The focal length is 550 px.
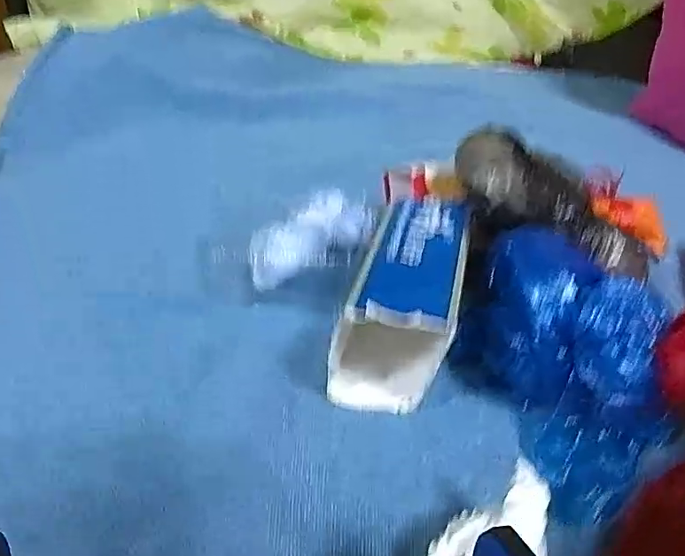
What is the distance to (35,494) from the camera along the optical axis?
16.9 cm

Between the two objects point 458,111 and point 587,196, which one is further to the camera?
point 458,111

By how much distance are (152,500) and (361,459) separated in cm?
7.6

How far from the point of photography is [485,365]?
21.8cm

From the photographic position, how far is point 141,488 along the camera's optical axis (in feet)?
0.570

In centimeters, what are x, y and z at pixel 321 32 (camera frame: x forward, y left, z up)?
(75.4, 1.7, 36.6)

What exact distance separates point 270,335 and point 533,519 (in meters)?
0.139

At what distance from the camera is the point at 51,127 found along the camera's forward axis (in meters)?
0.472

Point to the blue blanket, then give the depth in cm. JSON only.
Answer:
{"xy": [151, 476], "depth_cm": 17.9}

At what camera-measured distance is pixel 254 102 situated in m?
0.493

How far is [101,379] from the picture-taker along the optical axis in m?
0.219

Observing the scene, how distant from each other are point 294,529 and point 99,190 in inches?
12.28

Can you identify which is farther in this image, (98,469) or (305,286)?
(305,286)

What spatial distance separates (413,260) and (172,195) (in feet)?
0.736

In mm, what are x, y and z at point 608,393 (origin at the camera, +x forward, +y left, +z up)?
(170, -93, -35)

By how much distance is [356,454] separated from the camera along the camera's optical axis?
0.616ft

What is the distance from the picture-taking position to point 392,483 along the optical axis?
7.01 inches

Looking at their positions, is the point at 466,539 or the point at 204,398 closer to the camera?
the point at 466,539
